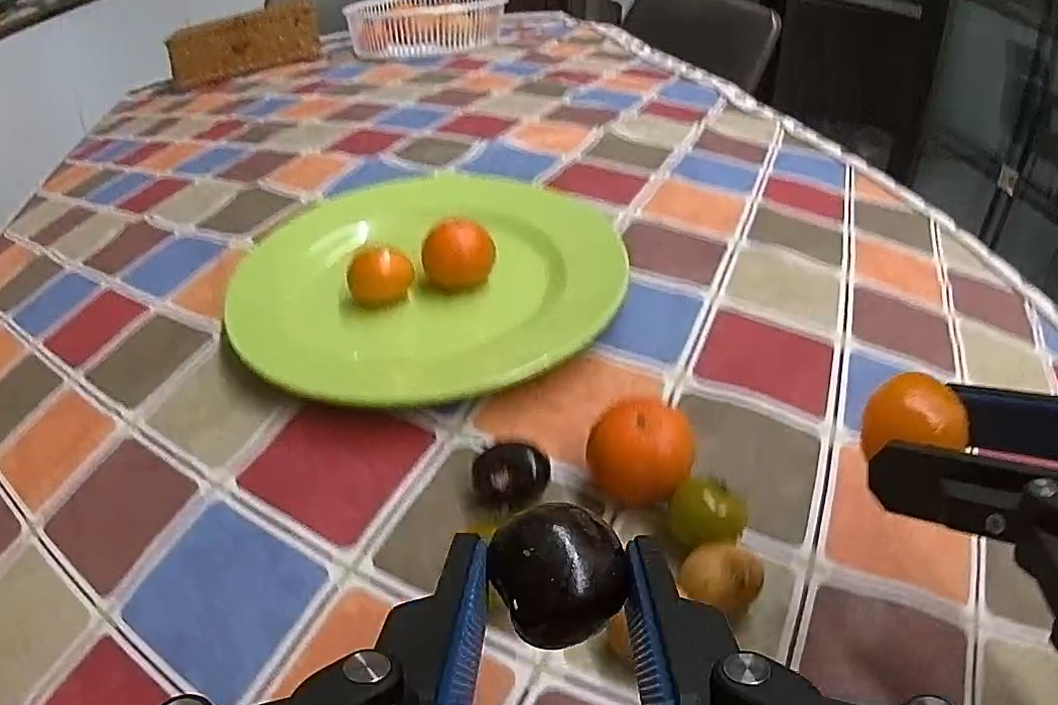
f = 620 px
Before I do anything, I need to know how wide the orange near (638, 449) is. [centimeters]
3.7 centimeters.
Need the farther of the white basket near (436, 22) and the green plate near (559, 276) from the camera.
The white basket.
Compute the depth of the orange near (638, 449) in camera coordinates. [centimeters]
21.4 centimeters.
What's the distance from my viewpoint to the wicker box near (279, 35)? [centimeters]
78.2 centimeters.
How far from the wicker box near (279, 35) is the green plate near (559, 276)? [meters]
0.804 meters.
